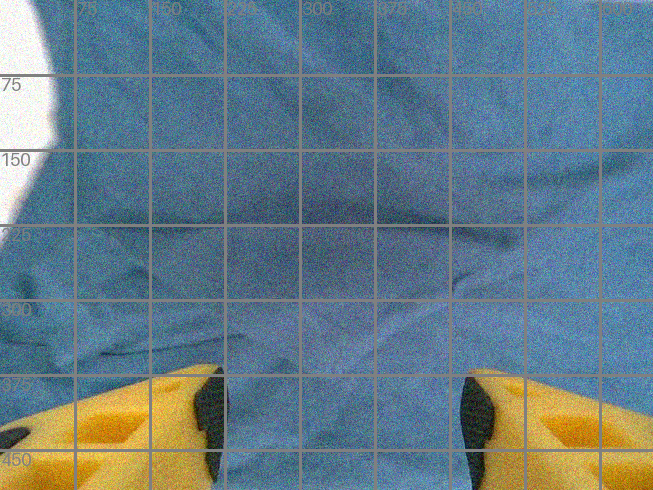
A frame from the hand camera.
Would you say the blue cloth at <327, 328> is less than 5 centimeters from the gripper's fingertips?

no

